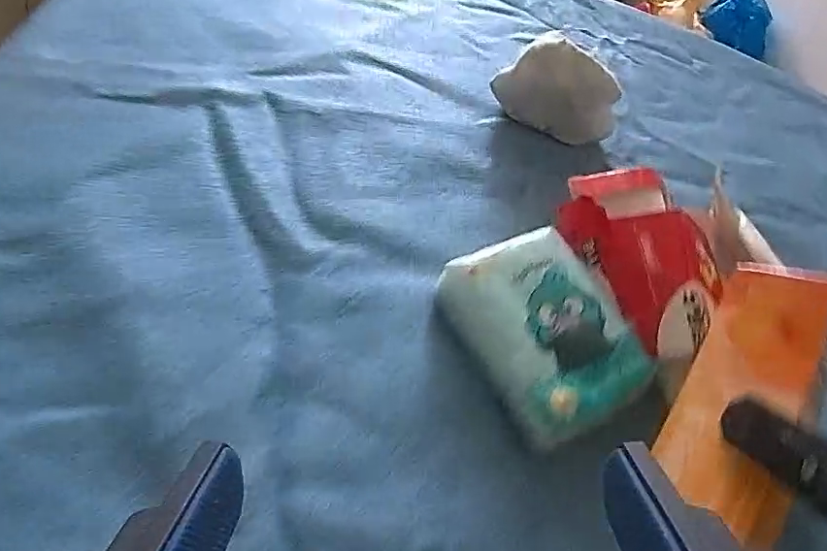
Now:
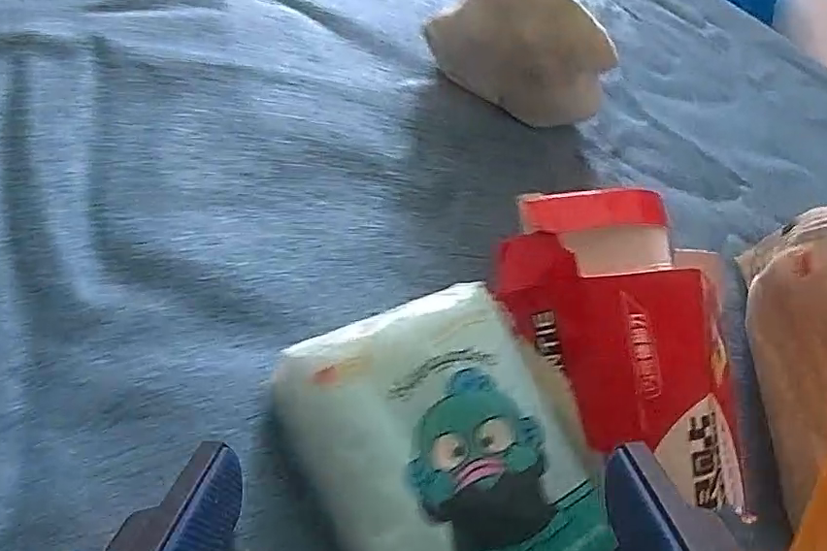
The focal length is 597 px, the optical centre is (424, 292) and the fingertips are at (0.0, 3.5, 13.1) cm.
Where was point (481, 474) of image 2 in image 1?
[568, 324]
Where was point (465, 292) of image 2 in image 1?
[544, 231]
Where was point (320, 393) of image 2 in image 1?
[471, 282]
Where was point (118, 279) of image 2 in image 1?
[328, 237]
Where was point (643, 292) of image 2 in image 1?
[646, 225]
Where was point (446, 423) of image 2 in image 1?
[544, 298]
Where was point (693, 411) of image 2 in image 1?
[683, 290]
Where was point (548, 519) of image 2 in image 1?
[610, 350]
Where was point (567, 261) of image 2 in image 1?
[599, 211]
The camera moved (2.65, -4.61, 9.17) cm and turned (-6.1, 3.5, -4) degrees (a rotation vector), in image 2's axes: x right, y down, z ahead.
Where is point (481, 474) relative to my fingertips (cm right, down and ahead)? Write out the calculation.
In image 1: (568, 324)
Lens distortion: small
Without the rotation = (568, 324) rotated by (6.1, -3.5, 4) degrees = (529, 269)
Shift in y = 269 - 474 = -205 px
Pixels from centre = 269 - 292 = -23 px
Depth = (focal length × move down - pixels from centre × move ahead) / shift = (597 × (-4.61) - (-23) × 9.17) / (-205) = (-2752.17 - (-210.91)) / (-205) = -2541.26 / (-205) = 12.4 cm
Right of the camera = (x - centre x) × depth / focal length = (481 - 424) × 12.4 / 597 = 1.2 cm
Down from the camera = (y - centre y) × depth / focal length = (474 - 292) × 12.4 / 597 = 3.8 cm
Offset = (right, down, depth) - fingertips = (1.2, 3.8, 12.4) - (0.0, 3.5, 13.1) = (1.2, 0.3, -0.7) cm
Between the fingers? yes
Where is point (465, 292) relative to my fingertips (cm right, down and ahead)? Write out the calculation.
In image 1: (544, 231)
Lens distortion: small
Without the rotation = (544, 231) rotated by (6.1, -3.5, 4) degrees = (514, 174)
Shift in y = 174 - 292 = -118 px
Pixels from centre = 174 - 292 = -118 px
Depth = (focal length × move down - pixels from centre × move ahead) / shift = (597 × (-4.61) - (-118) × 9.17) / (-118) = (-2752.17 - (-1082.06)) / (-118) = -1670.11 / (-118) = 14.2 cm
Right of the camera = (x - centre x) × depth / focal length = (465 - 424) × 14.2 / 597 = 1.0 cm
Down from the camera = (y - centre y) × depth / focal length = (292 - 292) × 14.2 / 597 = 0.0 cm
Offset = (right, down, depth) - fingertips = (1.0, 0.0, 14.2) - (0.0, 3.5, 13.1) = (1.0, -3.5, 1.1) cm
Between the fingers? no
